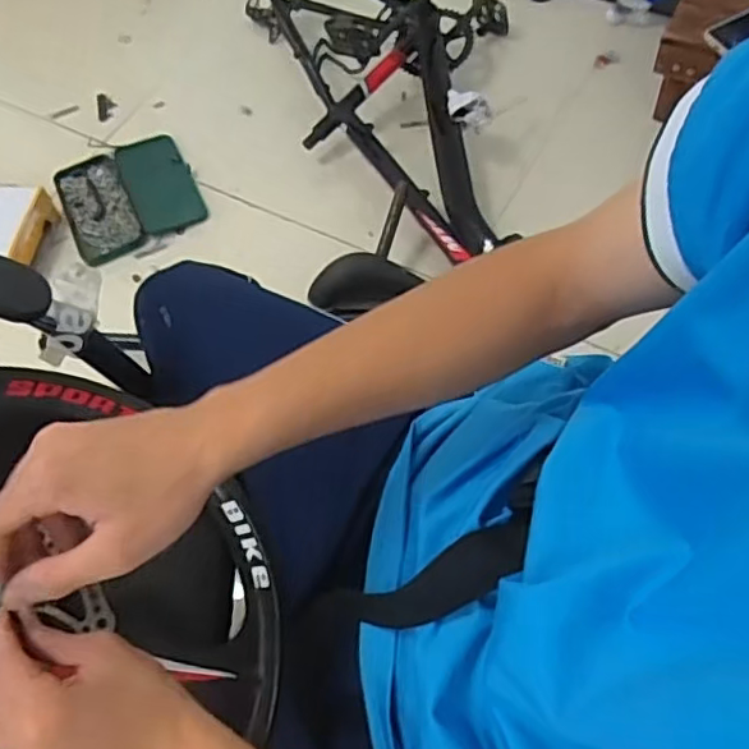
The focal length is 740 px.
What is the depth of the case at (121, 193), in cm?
140.6
